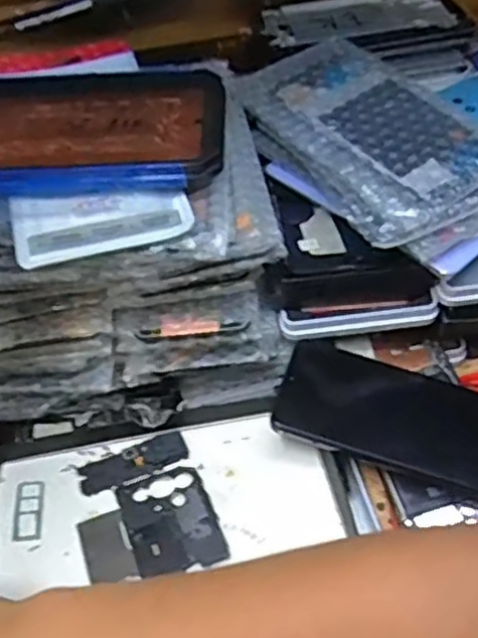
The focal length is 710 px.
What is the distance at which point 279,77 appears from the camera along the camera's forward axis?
19.19 inches

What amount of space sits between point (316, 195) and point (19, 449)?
247 mm

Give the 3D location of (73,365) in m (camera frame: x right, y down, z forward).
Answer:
(-0.099, 0.028, 0.427)

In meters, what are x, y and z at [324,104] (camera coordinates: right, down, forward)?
(0.055, -0.137, 0.464)

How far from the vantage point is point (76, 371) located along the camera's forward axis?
16.88 inches

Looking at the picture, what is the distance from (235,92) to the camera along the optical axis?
0.481 m

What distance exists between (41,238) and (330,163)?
17.4 cm

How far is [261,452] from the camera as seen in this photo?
42.7 cm

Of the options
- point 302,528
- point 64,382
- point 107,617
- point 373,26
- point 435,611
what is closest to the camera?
point 435,611

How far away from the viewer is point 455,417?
1.408ft

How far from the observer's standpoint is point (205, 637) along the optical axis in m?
0.253

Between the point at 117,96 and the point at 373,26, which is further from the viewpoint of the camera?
the point at 373,26

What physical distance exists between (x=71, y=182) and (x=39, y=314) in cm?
7.9

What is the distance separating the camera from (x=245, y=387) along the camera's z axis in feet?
1.518

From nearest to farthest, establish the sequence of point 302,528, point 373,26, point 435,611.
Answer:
1. point 435,611
2. point 302,528
3. point 373,26

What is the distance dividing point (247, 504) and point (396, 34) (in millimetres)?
356

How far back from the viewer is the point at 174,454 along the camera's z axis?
425 millimetres

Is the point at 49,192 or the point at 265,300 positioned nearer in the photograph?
the point at 49,192

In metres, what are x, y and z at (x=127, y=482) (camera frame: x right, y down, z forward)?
(-0.066, 0.096, 0.414)

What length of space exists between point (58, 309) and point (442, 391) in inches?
9.41

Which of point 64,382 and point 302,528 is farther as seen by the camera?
point 64,382

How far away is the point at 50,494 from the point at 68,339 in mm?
91

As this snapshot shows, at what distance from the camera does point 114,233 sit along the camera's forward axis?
0.383m
